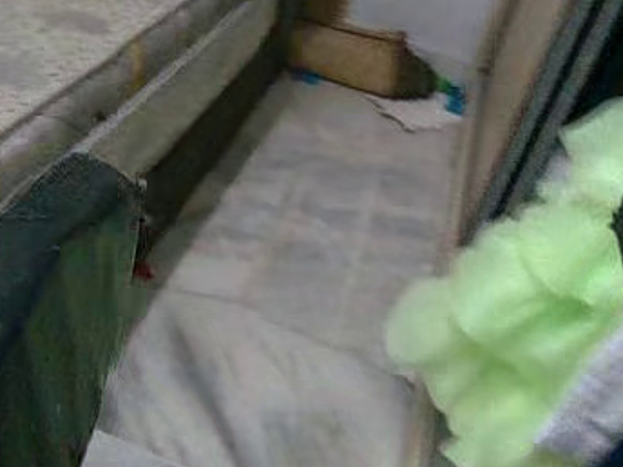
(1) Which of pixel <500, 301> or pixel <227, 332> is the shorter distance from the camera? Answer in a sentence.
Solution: Of pixel <500, 301> and pixel <227, 332>, the shallower in depth is pixel <500, 301>.
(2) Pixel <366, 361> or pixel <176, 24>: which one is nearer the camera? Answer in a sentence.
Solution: Checking pixel <366, 361> against pixel <176, 24>, the one with less depth is pixel <176, 24>.
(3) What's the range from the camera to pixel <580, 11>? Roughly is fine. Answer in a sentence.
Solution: The camera is separated from pixel <580, 11> by 93 cm.
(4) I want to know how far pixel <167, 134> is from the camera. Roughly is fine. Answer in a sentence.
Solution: From where the picture was taken, pixel <167, 134> is about 104 cm away.
